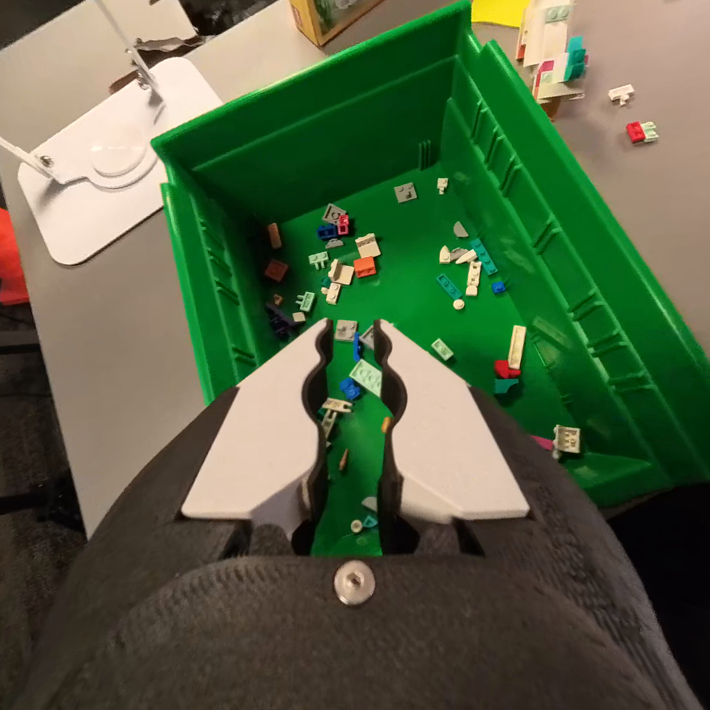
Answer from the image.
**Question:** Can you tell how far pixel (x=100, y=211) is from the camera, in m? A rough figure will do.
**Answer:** about 0.34 meters

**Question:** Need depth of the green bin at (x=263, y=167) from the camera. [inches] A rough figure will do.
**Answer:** about 10 inches

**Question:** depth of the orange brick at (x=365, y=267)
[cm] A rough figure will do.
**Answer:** about 27 centimeters

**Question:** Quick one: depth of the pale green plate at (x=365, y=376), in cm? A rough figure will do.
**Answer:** about 25 centimeters

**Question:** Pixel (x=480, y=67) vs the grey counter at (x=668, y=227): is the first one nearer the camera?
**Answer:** yes

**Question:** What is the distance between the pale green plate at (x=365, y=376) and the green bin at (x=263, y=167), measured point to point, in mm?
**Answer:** about 173 millimeters

